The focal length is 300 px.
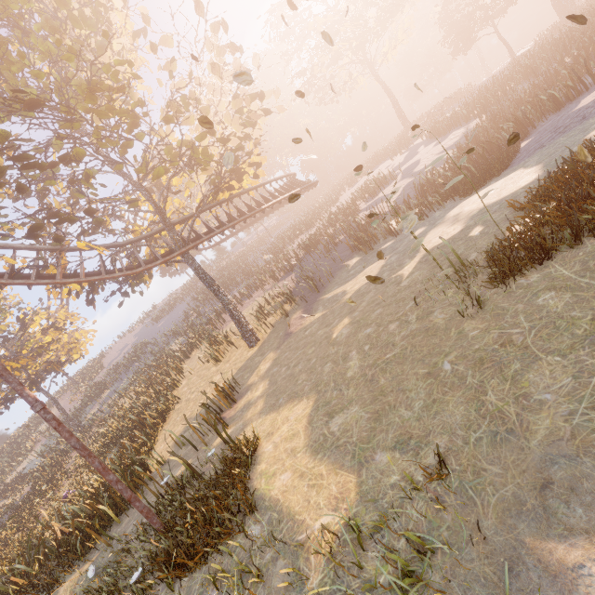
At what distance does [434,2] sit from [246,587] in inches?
2865

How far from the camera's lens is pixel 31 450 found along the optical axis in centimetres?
3619

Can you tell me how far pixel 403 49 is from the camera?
5431 centimetres

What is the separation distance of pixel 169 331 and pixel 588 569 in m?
40.5

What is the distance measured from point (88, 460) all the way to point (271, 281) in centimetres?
2093

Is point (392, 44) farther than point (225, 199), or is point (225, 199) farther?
point (392, 44)

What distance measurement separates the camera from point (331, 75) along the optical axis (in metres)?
34.9

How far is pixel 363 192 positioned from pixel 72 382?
5170cm

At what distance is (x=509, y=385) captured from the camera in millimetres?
3744

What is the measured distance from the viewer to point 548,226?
5.49 m

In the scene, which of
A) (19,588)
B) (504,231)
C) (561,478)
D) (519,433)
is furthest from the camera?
(19,588)

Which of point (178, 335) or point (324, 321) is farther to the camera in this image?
point (178, 335)

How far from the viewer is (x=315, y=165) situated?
6812cm

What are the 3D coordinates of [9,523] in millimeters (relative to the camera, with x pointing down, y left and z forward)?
(14398, 18301, 18922)

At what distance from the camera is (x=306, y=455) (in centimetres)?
540

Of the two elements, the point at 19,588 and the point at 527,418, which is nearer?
the point at 527,418

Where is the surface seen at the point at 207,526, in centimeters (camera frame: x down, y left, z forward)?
(381, 149, 494)

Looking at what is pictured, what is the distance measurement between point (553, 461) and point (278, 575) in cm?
347

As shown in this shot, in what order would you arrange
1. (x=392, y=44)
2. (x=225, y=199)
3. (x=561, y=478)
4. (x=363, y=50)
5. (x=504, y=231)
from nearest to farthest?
(x=561, y=478)
(x=504, y=231)
(x=225, y=199)
(x=363, y=50)
(x=392, y=44)

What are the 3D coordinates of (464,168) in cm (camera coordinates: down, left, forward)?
(-691, -896, 1598)

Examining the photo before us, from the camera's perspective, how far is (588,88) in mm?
12789

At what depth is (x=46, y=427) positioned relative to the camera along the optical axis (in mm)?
37719

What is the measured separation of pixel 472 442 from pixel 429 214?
13385mm
